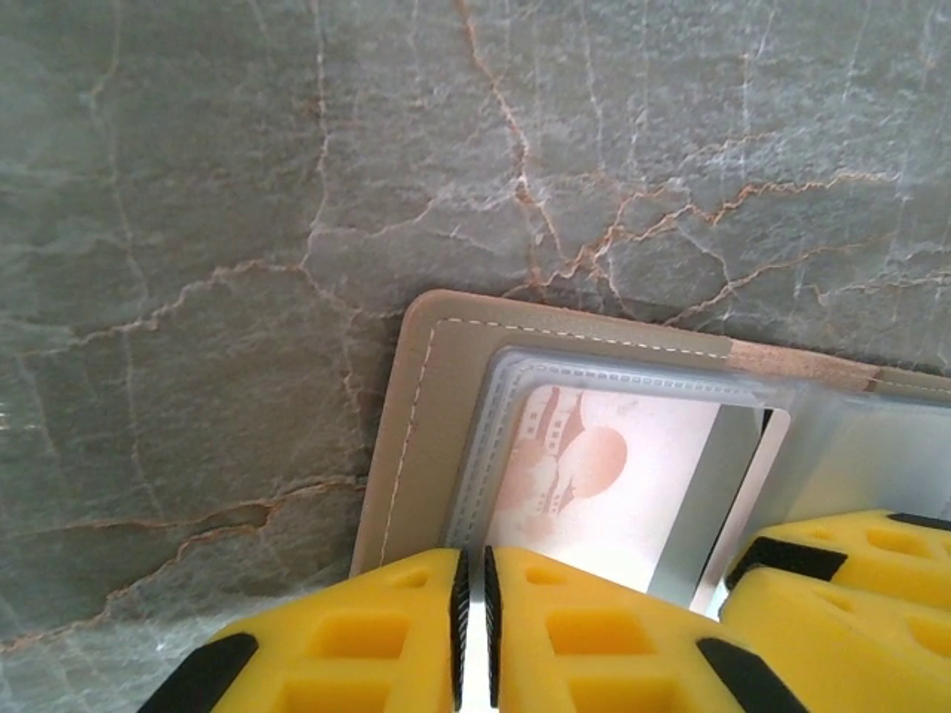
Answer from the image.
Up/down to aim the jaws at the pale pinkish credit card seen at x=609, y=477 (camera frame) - Up
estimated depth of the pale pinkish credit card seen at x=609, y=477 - 9.7 centimetres
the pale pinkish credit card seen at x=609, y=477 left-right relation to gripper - Right
